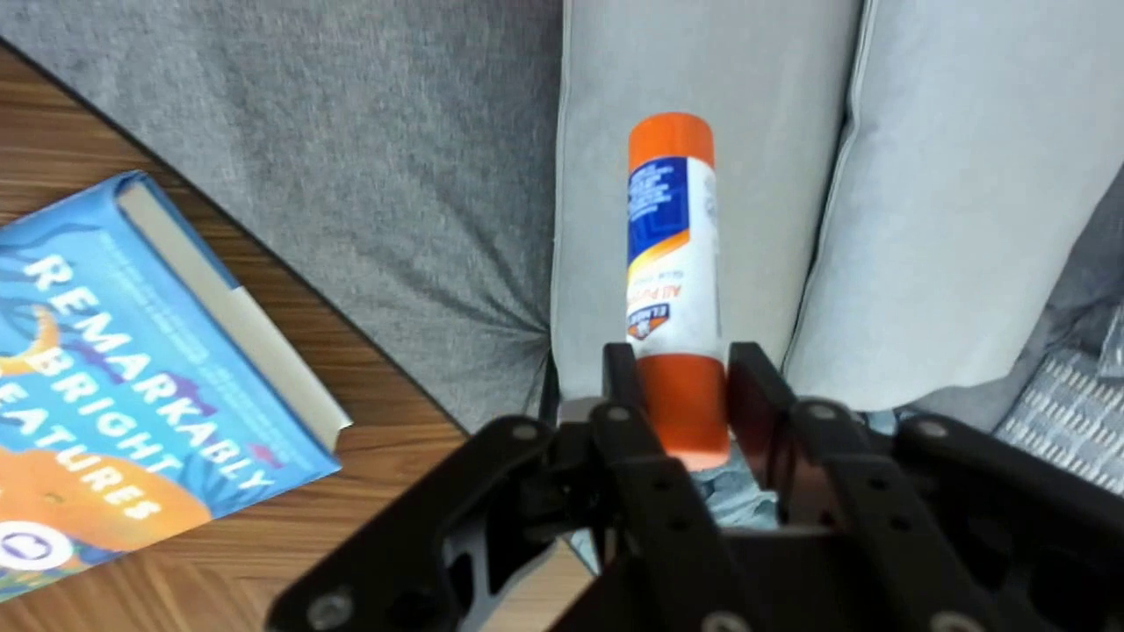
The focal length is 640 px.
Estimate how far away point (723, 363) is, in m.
0.170
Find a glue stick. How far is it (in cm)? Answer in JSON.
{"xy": [673, 211], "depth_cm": 18.2}
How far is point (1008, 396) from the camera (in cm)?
104.8
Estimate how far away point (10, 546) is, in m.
0.316
